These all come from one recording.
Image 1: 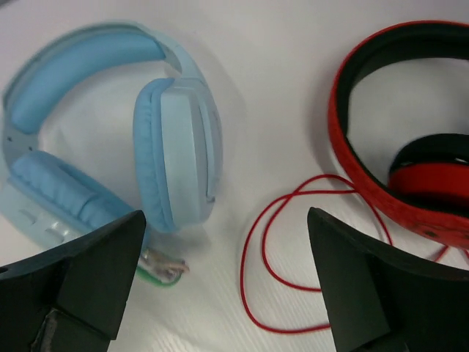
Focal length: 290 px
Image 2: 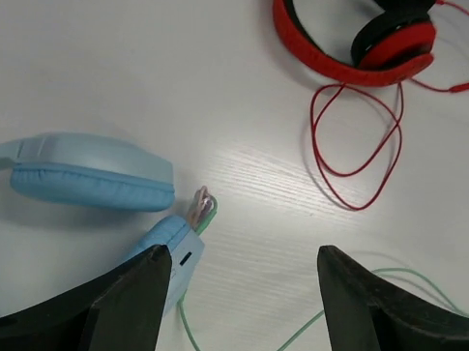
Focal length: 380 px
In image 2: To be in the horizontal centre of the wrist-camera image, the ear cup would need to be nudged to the left.
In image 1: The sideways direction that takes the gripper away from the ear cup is right.
